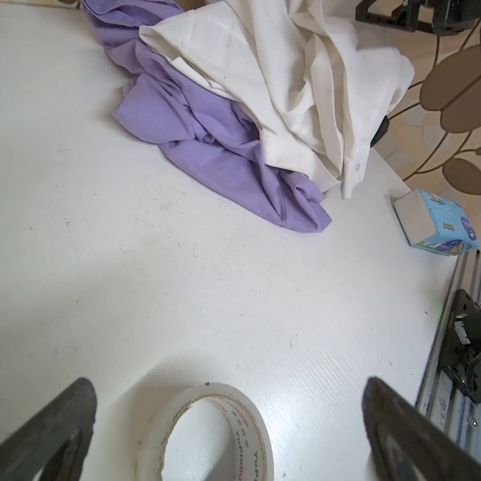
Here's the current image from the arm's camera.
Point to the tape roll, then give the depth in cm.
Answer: (208, 433), 22.3cm
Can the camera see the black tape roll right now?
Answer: No
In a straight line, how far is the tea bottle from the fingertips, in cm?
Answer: I can't answer that: there isn't a tea bottle in the photo.
